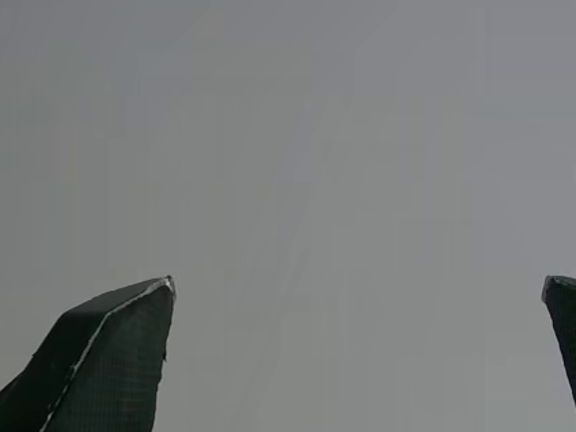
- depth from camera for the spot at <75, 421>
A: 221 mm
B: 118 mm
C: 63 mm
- C
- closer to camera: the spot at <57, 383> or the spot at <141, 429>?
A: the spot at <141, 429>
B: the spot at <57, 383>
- B
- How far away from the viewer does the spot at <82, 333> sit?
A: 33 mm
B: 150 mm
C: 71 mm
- C
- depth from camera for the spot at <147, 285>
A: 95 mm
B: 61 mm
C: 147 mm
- A
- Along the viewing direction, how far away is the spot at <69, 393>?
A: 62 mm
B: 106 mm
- A
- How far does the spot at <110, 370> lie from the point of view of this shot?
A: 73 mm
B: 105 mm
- A
